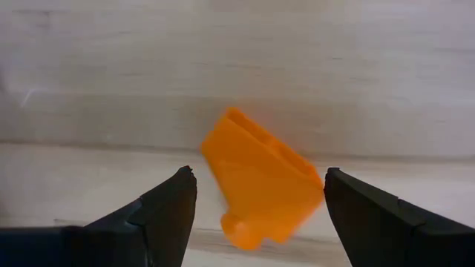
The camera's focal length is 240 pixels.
The curved orange plastic block less wide than 4.5 centimeters? (yes/no) -> No.
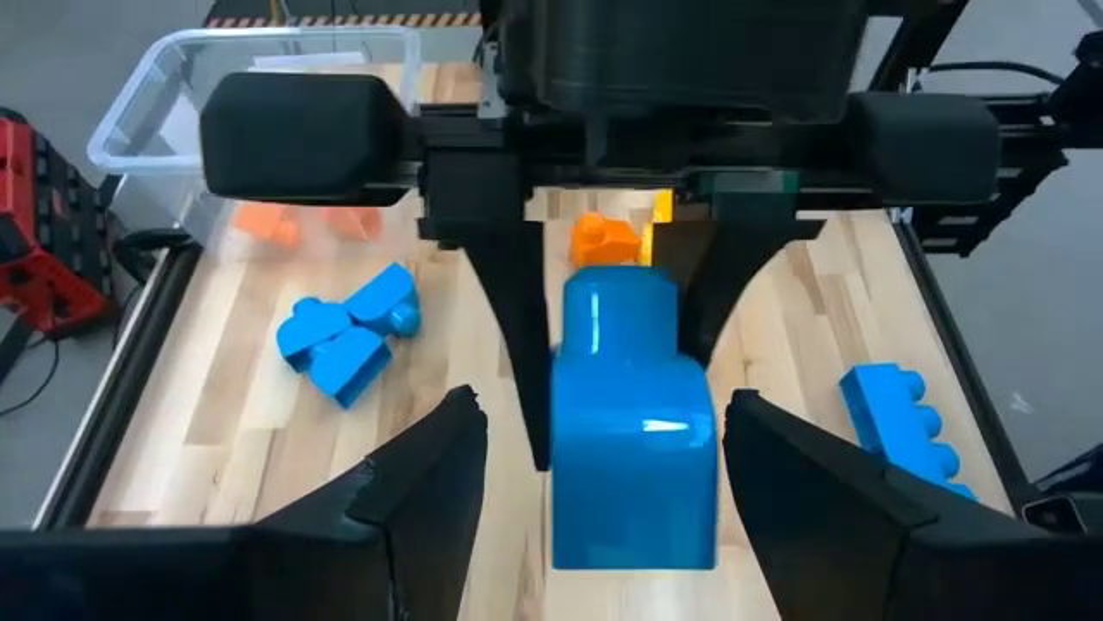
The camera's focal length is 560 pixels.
The blue block at (633, 421) less wide than 2 centimeters? (yes/no) -> No.
